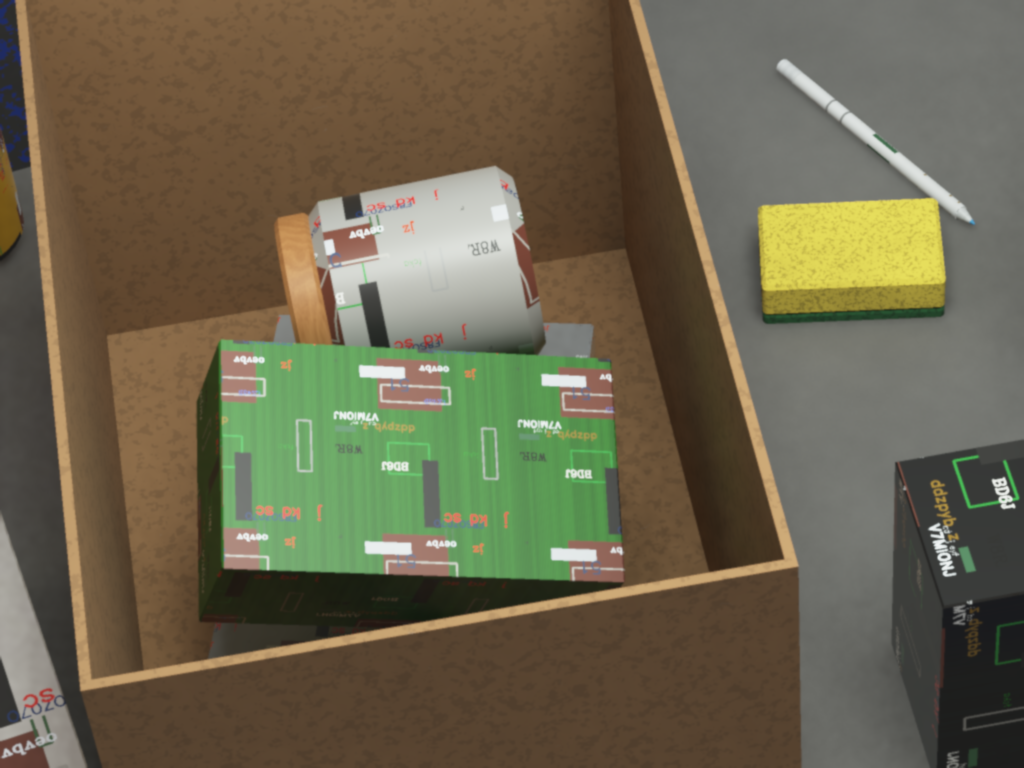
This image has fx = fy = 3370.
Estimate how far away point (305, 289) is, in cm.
139.7
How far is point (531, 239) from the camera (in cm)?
160.6
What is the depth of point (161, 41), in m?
1.477
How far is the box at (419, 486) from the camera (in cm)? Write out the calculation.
Physical size ~ 17.5 cm
Endpoints: (197, 480), (619, 493)
Apparent size = sqrt((619 - 197)**2 + (493 - 480)**2) = 422 px
Depth = focal length * physical size / apparent size = 3370 * 17.5 / 422 = 139.8 cm
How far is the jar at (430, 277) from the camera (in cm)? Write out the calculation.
Physical size ~ 10.2 cm
Endpoints: (288, 306), (530, 257)
Apparent size = sqrt((530 - 288)**2 + (306 - 257)**2) = 247 px
Depth = focal length * physical size / apparent size = 3370 * 10.2 / 247 = 139.2 cm
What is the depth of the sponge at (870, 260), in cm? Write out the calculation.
Physical size ~ 8.5 cm
Endpoints: (760, 265), (942, 257)
Apparent size = sqrt((942 - 760)**2 + (265 - 257)**2) = 182 px
Depth = focal length * physical size / apparent size = 3370 * 8.5 / 182 = 157.4 cm
